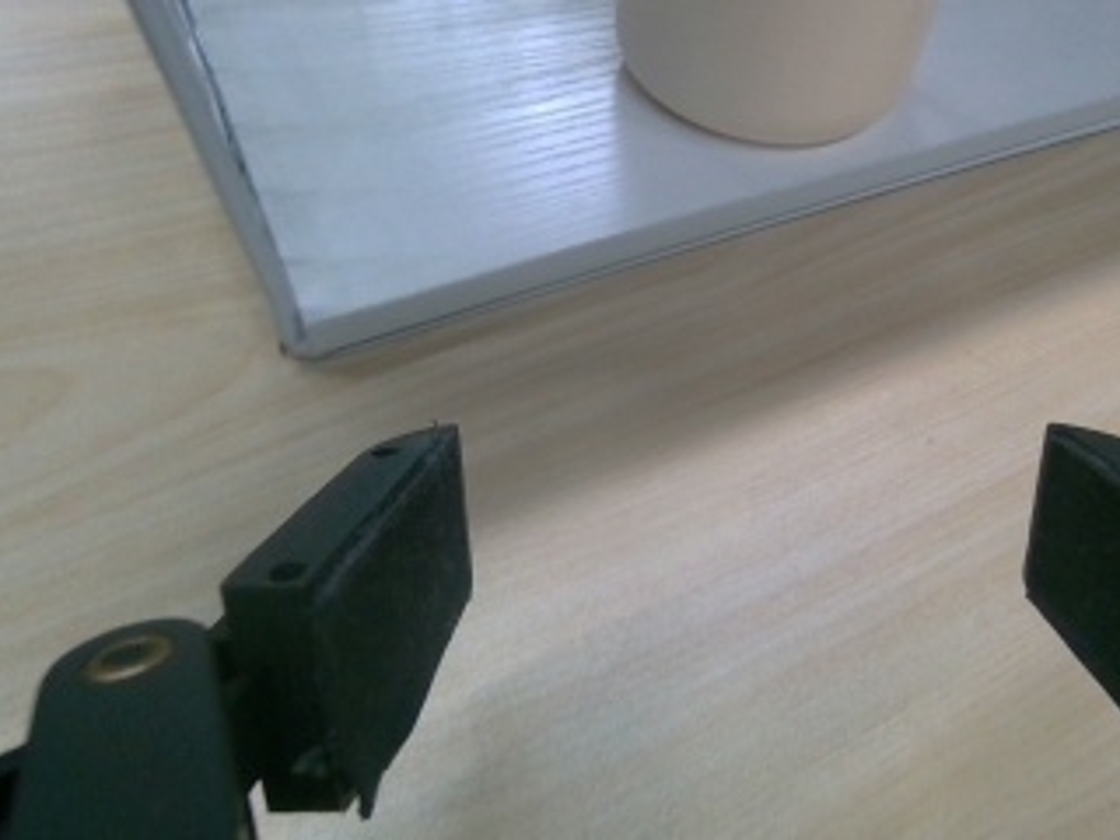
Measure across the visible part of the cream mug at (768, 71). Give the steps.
Actual span: about 7.5 cm
Endpoints: (631, 71), (911, 71)
Span in pixels = 911 - 631 = 280 px
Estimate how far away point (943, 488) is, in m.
0.17
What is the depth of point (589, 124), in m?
0.20
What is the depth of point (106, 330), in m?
0.17
